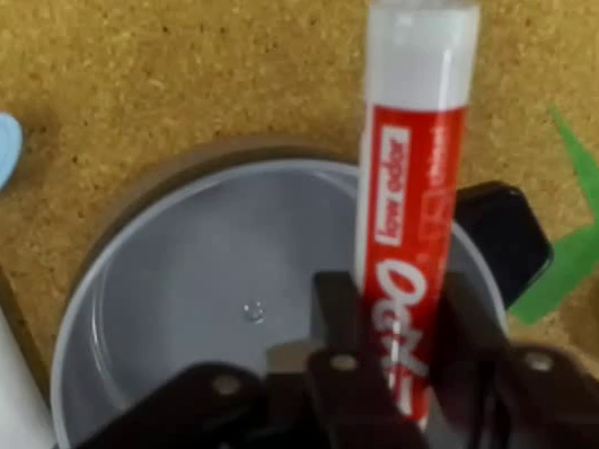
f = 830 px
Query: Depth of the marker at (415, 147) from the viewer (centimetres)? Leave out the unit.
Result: 14.3
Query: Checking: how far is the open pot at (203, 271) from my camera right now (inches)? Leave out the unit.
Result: 10.5
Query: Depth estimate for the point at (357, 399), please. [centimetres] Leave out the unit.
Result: 11.7
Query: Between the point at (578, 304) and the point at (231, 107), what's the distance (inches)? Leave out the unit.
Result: 5.7
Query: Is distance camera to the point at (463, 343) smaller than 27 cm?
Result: Yep
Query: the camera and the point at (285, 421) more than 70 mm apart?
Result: Yep
